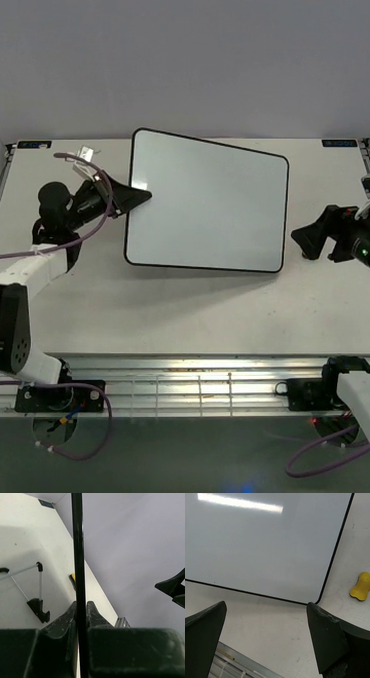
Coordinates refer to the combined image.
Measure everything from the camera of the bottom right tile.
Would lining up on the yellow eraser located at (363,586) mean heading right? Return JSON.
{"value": true}

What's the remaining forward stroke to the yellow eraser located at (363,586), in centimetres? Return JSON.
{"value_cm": 16}

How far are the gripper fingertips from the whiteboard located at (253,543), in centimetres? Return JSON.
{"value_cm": 23}

